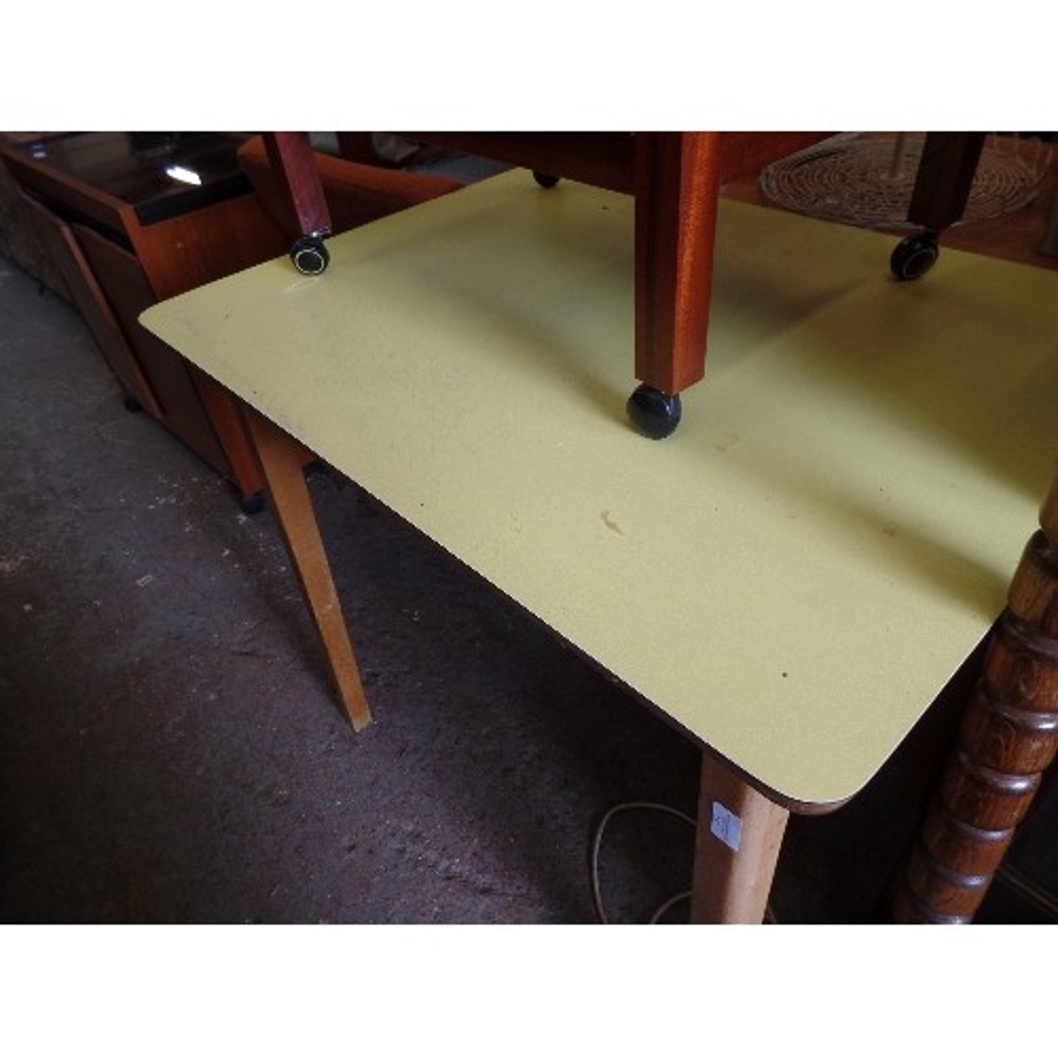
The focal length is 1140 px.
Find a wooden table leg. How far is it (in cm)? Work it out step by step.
Pixel: (307, 553)
Edge pixels: (252, 409), (362, 726)
Size in the image = sqrt((362 - 252)^2 + (726 - 409)^2) = 336 px
Physical size: about 55.0 cm
Depth = focal length * physical size / size in the image = 1140 * 55.0 / 336 = 186.6 cm
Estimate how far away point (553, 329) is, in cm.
149.7
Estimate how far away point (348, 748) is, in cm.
223.5
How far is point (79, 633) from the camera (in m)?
2.59
